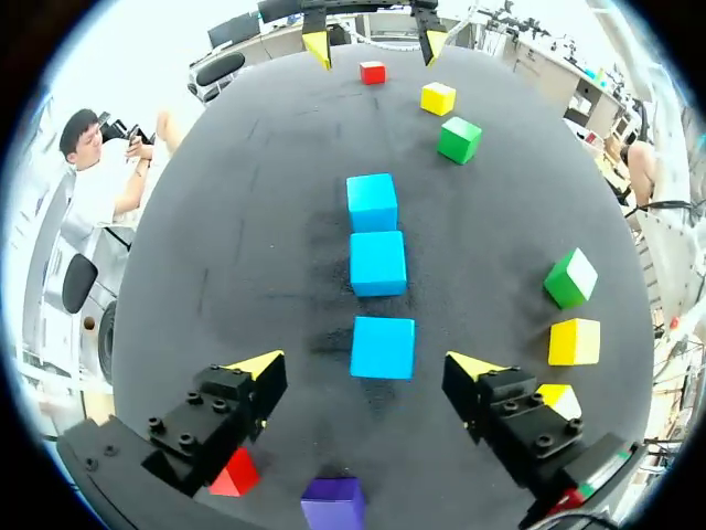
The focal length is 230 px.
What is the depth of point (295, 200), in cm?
18.4
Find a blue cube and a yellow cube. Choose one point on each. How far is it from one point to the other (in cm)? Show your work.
Blue cube: pixel (383, 341), depth ≈ 10.8 cm
Yellow cube: pixel (437, 96), depth ≈ 19.6 cm
Gap across the image ≈ 23.9 cm
Depth gap = 19.6 − 10.8 = 8.8 cm
Distance = √(gap across the image² + depth gap²) = √(23.9² + 8.8²) = 25.5 cm
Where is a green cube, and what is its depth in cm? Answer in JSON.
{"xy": [459, 138], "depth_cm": 16.4}
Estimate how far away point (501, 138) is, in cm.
20.1
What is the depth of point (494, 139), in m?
0.200
